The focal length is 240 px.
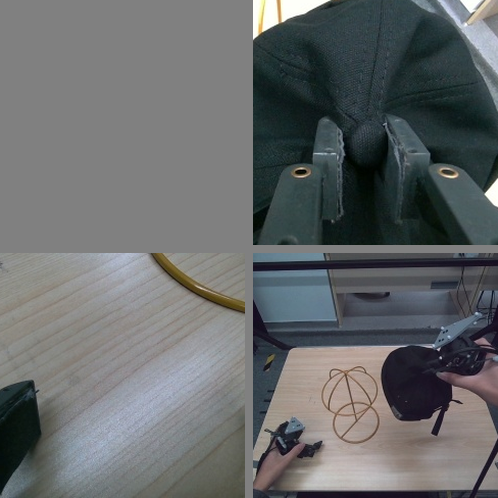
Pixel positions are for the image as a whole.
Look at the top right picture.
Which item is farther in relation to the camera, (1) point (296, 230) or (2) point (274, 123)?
(2) point (274, 123)

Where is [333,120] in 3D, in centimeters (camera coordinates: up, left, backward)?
(0.1, 1.7, -9.3)

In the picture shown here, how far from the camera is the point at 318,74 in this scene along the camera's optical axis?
0.096 metres

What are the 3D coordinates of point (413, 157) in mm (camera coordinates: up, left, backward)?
(-10, -11, -74)

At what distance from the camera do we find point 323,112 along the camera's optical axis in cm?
9.5

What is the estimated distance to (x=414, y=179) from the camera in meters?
0.076

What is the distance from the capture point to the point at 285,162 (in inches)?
3.93

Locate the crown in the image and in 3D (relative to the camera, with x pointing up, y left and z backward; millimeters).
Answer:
[355, 69], at (21, 8, -95)

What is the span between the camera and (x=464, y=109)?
0.119 meters

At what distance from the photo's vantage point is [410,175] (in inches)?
2.96

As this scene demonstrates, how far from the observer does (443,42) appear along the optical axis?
12.7cm

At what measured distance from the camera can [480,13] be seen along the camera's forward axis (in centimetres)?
152.1

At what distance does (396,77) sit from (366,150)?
0.119ft

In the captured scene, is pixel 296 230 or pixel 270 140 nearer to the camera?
pixel 296 230

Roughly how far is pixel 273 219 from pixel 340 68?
62mm

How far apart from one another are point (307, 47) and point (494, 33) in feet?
5.791

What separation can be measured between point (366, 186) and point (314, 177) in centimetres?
3.4

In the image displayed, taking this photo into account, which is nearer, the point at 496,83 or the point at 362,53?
the point at 362,53
